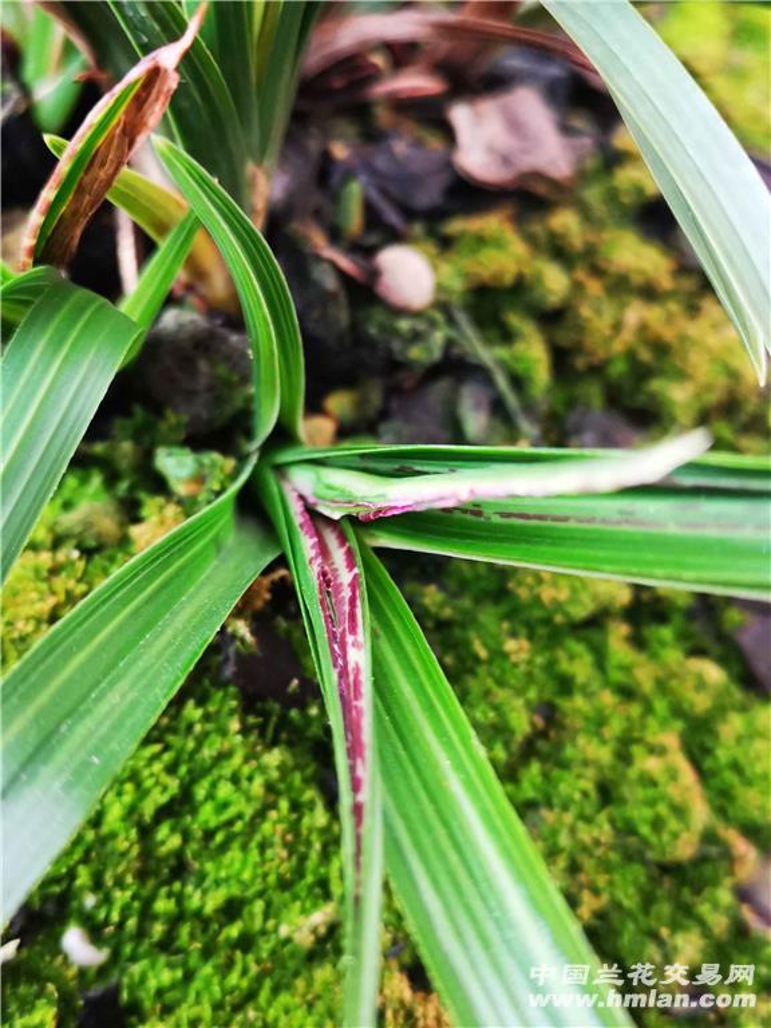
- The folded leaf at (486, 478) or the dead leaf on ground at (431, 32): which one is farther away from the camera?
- The dead leaf on ground.
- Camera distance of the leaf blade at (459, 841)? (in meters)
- 0.133m.
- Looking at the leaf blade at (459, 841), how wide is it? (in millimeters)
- 21mm.
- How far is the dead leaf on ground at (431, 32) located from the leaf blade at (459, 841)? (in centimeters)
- 19.6cm.
